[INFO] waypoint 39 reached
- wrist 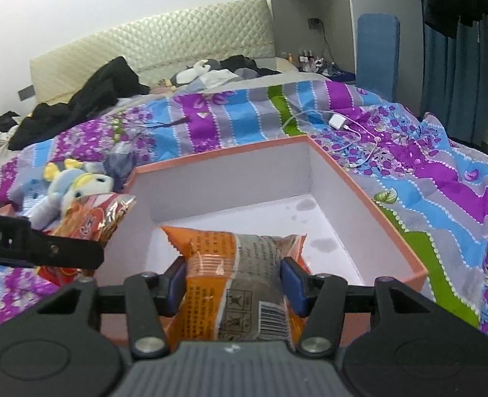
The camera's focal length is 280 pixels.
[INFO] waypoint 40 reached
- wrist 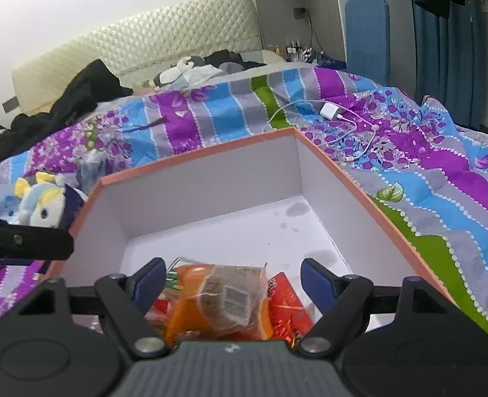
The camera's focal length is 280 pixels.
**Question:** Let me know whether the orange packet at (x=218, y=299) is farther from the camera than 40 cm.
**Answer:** no

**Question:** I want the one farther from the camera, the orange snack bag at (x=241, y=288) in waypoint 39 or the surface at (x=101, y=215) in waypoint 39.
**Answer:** the surface at (x=101, y=215) in waypoint 39

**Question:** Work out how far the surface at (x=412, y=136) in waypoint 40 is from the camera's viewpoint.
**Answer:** 49.7 cm

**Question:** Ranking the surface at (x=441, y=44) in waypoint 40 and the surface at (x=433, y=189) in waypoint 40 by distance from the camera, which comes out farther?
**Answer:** the surface at (x=441, y=44) in waypoint 40

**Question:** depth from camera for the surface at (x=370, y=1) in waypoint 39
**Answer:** 144.8 cm

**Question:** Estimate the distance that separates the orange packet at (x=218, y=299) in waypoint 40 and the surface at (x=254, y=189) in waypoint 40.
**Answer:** 25.4 cm

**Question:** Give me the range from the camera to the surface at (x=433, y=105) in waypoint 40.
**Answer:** 55.1 cm

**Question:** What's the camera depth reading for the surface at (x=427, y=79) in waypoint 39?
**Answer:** 182.1 cm

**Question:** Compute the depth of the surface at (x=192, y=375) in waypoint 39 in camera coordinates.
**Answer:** 4.7 cm

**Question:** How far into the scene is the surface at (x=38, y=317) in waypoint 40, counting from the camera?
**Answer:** 5.4 cm

